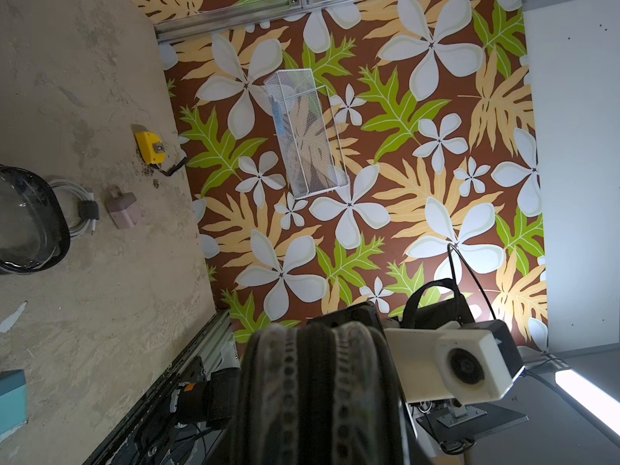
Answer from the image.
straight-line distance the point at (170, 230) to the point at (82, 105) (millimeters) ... 251
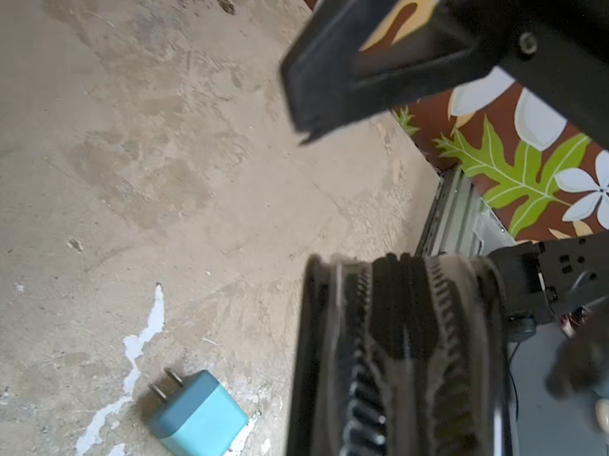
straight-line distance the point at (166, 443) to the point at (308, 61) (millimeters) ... 254
